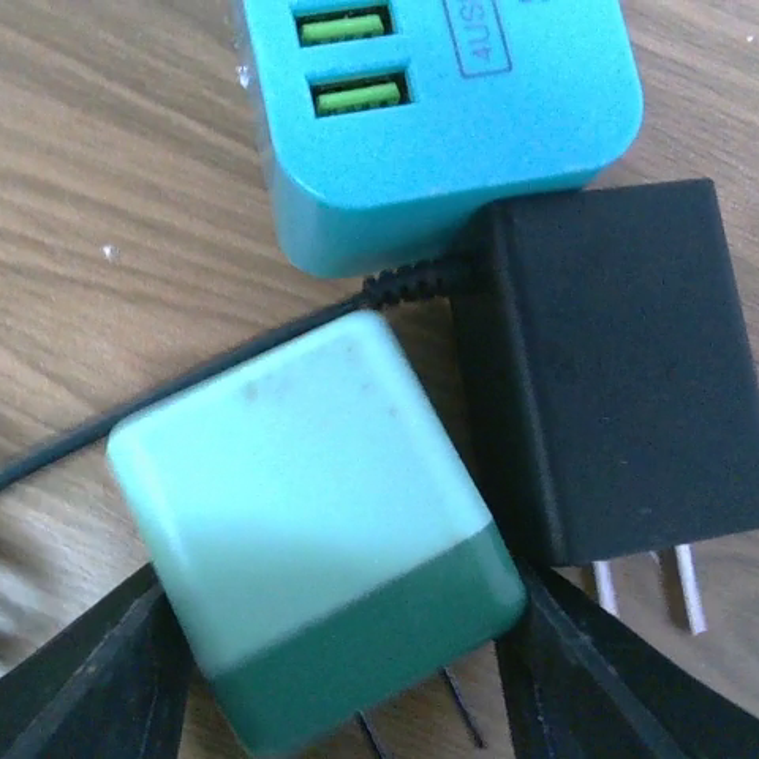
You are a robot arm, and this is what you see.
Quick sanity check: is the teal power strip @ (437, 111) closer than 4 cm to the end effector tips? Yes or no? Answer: No.
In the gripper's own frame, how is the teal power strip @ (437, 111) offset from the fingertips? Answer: Right: 1.1 cm, up: 6.8 cm, forward: 1.2 cm.
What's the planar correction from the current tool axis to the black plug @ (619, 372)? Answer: Right: 3.4 cm, up: 3.9 cm.
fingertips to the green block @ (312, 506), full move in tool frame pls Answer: Left: 0.4 cm, up: 2.4 cm, back: 1.0 cm.
